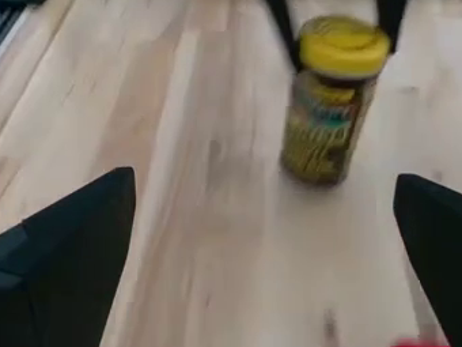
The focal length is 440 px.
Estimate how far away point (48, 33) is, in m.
0.464
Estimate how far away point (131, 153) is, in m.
0.350
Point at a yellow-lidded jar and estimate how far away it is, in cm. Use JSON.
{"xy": [343, 44], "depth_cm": 23.3}
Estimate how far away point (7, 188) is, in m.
0.329
